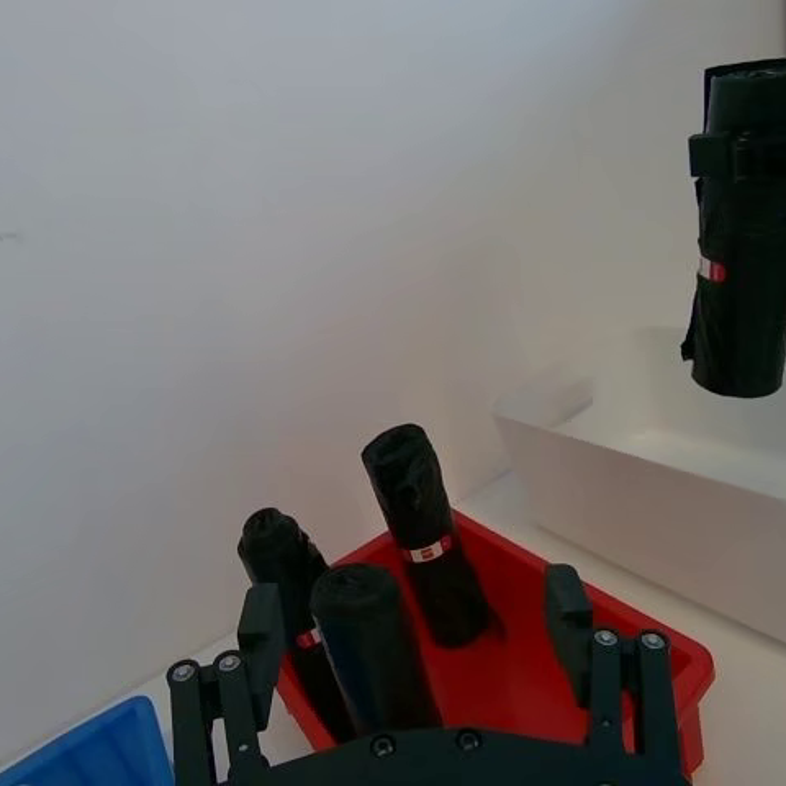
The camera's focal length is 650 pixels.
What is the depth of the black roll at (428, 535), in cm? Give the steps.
Physical span ≈ 3.9 cm
Endpoints: (399, 547), (454, 526)
Span in the image = √((454 − 399)² + (547 − 526)²) = 59 px
Depth = focal length × physical span / span in the image = 650 × 3.9 / 59 = 43.0 cm
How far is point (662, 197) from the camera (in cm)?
69.9
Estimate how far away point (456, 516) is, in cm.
48.3
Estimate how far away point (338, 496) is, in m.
0.573
